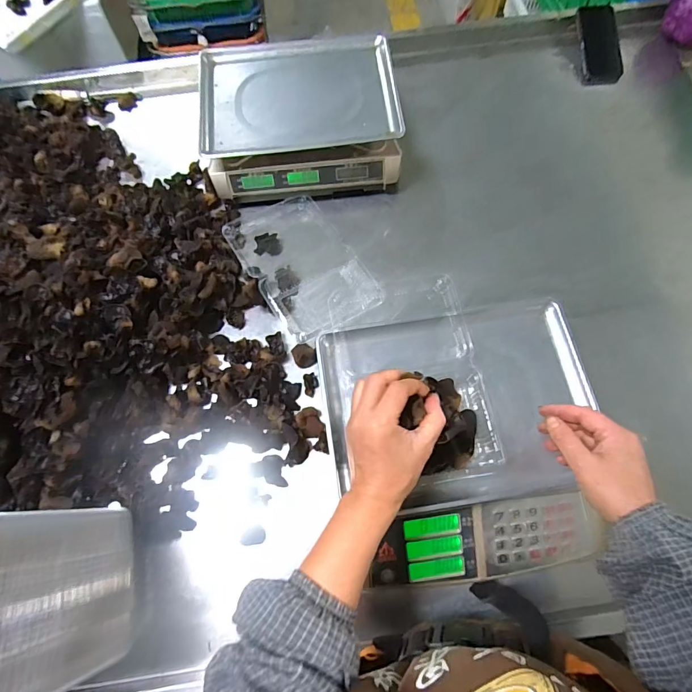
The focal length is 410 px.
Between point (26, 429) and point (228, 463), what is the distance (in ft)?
0.887

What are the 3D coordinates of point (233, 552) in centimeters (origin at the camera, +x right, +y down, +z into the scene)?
(-15.6, 28.7, 57.2)

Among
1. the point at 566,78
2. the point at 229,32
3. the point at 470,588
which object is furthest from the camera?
the point at 229,32

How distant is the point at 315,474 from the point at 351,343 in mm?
205

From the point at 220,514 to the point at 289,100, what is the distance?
694mm

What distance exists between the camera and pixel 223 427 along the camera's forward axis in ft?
2.062

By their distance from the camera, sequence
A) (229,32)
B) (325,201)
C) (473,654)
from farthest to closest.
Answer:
(229,32), (325,201), (473,654)

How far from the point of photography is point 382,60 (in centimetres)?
72.9

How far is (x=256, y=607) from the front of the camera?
0.339m

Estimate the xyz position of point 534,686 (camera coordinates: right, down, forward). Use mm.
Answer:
(125, 226, 273)

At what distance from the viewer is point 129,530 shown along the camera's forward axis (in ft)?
1.751

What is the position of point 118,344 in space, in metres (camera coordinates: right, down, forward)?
(-0.322, -0.002, 0.584)

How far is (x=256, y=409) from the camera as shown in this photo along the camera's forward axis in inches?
24.50

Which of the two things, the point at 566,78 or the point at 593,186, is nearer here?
the point at 593,186

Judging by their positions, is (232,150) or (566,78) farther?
(566,78)

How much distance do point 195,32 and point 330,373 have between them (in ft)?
5.224

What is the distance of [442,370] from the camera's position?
1.810 ft

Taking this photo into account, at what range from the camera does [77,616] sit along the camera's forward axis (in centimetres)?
43.1

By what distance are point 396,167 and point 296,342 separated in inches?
14.06

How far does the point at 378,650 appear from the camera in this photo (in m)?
0.439

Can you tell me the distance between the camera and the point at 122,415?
613 millimetres

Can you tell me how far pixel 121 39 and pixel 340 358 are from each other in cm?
189.0

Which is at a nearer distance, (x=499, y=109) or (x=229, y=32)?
(x=499, y=109)
